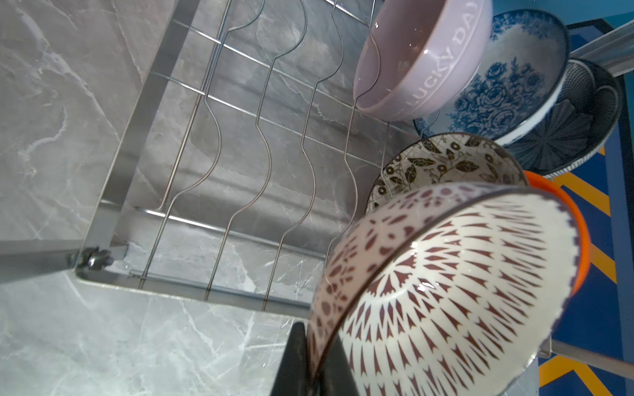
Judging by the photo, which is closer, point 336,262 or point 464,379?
point 336,262

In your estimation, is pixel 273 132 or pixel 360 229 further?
pixel 273 132

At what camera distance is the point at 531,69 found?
21.9 cm

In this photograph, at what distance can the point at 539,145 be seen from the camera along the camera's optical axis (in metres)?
0.270

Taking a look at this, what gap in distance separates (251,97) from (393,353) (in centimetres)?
21.4

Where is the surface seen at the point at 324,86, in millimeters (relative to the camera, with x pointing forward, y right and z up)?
(257, 8, 109)

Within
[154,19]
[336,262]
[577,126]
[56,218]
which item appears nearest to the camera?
[336,262]

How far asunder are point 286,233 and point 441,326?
0.136 metres

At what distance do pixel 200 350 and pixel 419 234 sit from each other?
19.9cm

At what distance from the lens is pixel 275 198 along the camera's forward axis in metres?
0.226

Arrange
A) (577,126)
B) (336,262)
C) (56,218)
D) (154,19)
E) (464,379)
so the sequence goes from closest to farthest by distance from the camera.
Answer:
1. (336,262)
2. (464,379)
3. (56,218)
4. (154,19)
5. (577,126)

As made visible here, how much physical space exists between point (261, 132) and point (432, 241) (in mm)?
165

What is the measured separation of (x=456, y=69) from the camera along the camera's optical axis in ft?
0.511

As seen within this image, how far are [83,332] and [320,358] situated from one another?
0.633 ft

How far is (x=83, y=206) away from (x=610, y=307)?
1.919ft

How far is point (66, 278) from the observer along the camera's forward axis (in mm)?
168

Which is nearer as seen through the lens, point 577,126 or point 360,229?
point 360,229

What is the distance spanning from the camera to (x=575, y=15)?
0.335 m

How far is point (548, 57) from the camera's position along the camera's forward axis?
0.199 metres

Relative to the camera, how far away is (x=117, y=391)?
0.172m

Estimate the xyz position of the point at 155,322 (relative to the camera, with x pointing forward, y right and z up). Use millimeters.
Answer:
(184, -119, -86)

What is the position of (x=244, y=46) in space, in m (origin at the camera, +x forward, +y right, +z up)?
(0.231, -0.068, 0.133)

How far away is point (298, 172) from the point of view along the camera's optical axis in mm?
236
